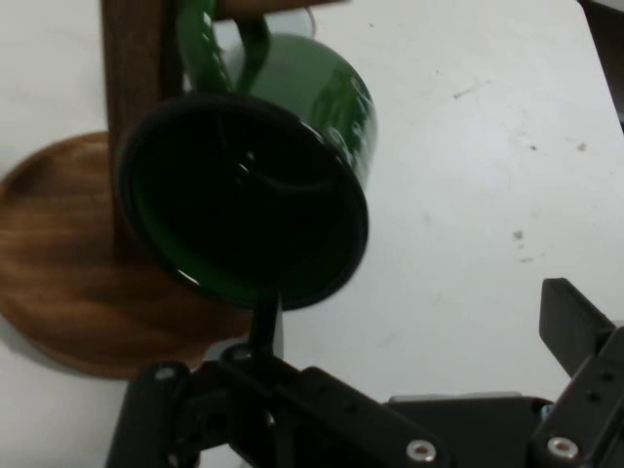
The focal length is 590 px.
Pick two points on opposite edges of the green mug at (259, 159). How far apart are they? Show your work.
Actual size ≈ 10.9 cm
Edges: (204, 292), (310, 39)
Size in the image = sqrt((310 - 204)^2 + (292 - 39)^2) = 274 px
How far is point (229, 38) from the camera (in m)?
0.363
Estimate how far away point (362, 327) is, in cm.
30.6
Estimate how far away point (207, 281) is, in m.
0.242
